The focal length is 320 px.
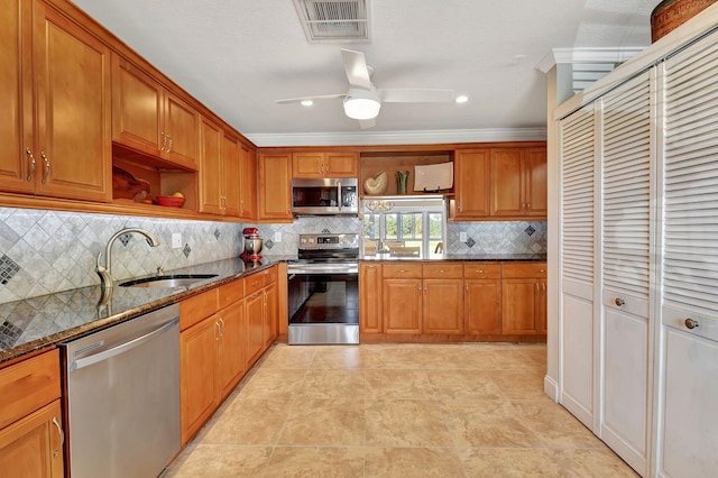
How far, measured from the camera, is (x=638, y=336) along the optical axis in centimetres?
155

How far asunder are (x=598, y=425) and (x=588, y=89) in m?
1.98

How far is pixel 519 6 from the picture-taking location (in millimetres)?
1685

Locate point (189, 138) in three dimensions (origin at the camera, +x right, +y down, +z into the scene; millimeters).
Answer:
(-1257, -742, 2330)

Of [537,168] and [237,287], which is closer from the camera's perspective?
[237,287]

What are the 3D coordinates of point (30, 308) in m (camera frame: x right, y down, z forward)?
(-1.41, 0.30, 1.35)

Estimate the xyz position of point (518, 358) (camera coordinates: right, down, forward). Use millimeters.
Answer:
(1552, 1160, 3059)

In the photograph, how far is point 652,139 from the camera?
4.81 ft

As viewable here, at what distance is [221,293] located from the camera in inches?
83.8

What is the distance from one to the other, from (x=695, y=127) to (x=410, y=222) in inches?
109

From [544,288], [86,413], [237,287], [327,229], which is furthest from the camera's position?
[327,229]

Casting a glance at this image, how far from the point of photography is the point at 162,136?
202 cm

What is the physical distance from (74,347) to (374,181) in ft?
10.6

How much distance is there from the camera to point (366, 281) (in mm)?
3482

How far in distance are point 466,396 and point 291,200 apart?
105 inches

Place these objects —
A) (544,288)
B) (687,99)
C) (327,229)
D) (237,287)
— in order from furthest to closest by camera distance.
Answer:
(327,229) → (544,288) → (237,287) → (687,99)

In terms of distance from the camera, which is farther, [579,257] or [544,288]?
[544,288]

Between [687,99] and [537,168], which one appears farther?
[537,168]

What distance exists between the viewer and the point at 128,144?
5.70ft

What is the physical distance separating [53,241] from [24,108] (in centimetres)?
79

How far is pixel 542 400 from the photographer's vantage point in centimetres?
230

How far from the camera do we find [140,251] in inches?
90.9

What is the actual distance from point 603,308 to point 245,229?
3.39 meters
